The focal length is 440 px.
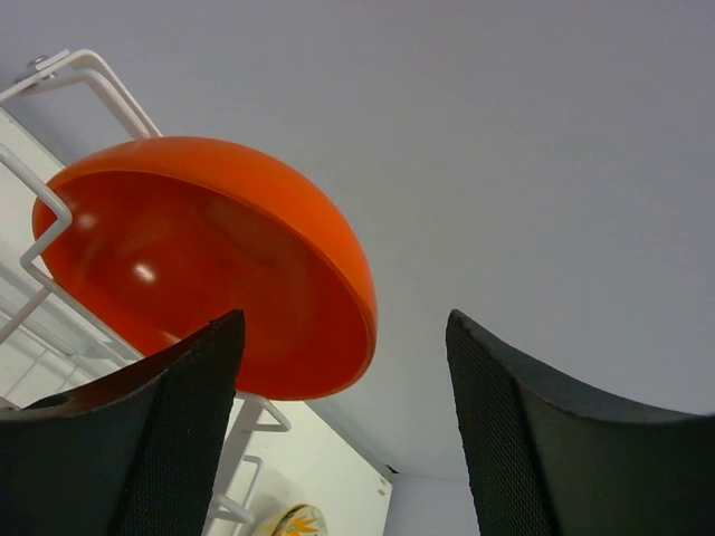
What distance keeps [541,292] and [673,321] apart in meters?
0.103

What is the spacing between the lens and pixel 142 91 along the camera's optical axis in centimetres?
30.1

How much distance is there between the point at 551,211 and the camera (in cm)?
28.9

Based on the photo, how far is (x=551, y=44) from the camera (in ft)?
0.695

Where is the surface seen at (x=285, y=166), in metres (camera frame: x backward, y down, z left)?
(-0.122, -0.029, 0.022)

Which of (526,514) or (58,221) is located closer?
(526,514)

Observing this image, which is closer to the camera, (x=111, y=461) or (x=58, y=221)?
(x=111, y=461)

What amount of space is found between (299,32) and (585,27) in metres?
0.146

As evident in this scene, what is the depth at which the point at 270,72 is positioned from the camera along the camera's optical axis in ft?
0.863

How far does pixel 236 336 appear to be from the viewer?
14.3 centimetres

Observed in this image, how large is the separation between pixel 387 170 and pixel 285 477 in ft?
1.514

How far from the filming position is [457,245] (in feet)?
1.099

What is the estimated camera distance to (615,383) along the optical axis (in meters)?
0.426

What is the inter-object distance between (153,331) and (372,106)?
17.8cm

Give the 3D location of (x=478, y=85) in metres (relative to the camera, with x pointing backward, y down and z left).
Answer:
(-0.237, -0.102, -0.062)

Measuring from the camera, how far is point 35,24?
28.2cm

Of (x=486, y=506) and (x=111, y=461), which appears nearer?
(x=111, y=461)

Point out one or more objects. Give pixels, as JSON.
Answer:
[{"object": "bowl", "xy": [201, 257]}]
